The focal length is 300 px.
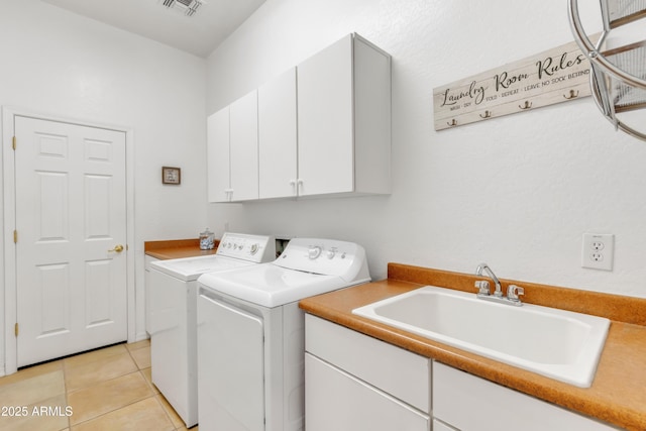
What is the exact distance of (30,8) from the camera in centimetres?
243

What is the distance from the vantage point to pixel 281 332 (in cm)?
121

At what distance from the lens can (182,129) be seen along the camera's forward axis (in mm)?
3283

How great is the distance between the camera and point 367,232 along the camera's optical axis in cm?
179

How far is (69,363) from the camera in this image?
2498 millimetres

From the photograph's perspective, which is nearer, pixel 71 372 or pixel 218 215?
pixel 71 372

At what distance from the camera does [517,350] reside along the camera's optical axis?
111 cm

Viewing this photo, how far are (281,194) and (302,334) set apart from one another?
0.88 meters

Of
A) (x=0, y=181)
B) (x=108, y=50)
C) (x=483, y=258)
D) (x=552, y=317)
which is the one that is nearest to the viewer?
(x=552, y=317)

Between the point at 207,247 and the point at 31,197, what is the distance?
140 centimetres

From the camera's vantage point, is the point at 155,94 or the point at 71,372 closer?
the point at 71,372

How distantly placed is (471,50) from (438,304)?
1.15 metres

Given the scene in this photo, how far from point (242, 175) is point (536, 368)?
1.97 m

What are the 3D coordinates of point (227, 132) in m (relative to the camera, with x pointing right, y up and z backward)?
(-0.75, 0.65, -2.39)

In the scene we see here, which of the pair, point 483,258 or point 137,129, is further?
point 137,129

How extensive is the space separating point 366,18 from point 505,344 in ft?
5.95

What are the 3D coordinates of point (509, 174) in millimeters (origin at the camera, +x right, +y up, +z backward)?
(777, 173, -1262)

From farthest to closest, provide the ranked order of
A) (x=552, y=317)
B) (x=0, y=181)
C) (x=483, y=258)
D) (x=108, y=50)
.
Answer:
(x=108, y=50) → (x=0, y=181) → (x=483, y=258) → (x=552, y=317)

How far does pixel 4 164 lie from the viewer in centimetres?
233

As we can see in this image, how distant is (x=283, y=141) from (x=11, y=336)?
8.69 feet

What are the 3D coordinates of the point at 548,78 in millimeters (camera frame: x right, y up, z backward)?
(859, 523, -1151)

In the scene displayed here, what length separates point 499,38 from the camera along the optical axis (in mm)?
1282

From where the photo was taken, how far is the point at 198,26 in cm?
283
